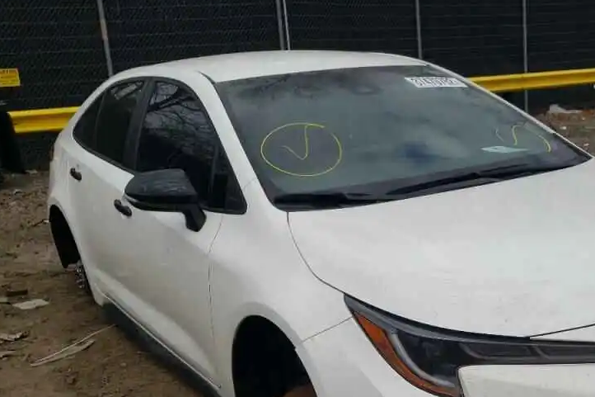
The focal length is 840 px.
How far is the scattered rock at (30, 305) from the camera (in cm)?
543.8
